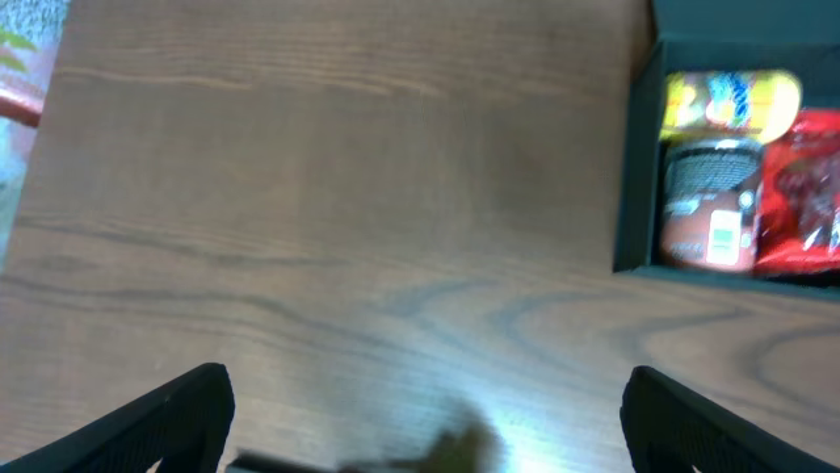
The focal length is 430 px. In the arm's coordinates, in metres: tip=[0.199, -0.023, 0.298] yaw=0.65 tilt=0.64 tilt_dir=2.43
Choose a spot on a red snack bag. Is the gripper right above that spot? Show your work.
Red snack bag: at (801, 175)
Going straight down, the gripper lands at: (472, 326)
Error right in the picture ≈ 0.258 m
Error up in the picture ≈ 0.120 m
Picture right, in the arm's axes = (cos(yaw), sin(yaw)) = (cos(0.65), sin(0.65)) = (0.796, 0.605)
Picture up, in the arm's axes = (-sin(yaw), cos(yaw)) = (-0.605, 0.796)
Move = error right × picture right + error up × picture up = 0.258 × (0.796, 0.605) + 0.120 × (-0.605, 0.796) = (0.133, 0.252) m
New position = tip + move = (0.199, -0.023) + (0.133, 0.252) = (0.332, 0.229) m
Length of the move = √(0.133² + 0.252²) = 0.285 m
Lined up (within 0.02 m)? 0.285 ≥ 0.02, so no
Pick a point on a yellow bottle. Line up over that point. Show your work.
Yellow bottle: at (742, 104)
Going straight down, the gripper lands at: (472, 326)
Error right in the picture ≈ 0.213 m
Error up in the picture ≈ 0.173 m
Picture right, in the arm's axes = (cos(yaw), sin(yaw)) = (cos(0.65), sin(0.65)) = (0.796, 0.605)
Picture up, in the arm's axes = (-sin(yaw), cos(yaw)) = (-0.605, 0.796)
Move = error right × picture right + error up × picture up = 0.213 × (0.796, 0.605) + 0.173 × (-0.605, 0.796) = (0.065, 0.267) m
New position = tip + move = (0.199, -0.023) + (0.065, 0.267) = (0.264, 0.244) m
Length of the move = √(0.065² + 0.267²) = 0.275 m
Lined up already (within 0.02 m)? 0.275 ≥ 0.02, so no
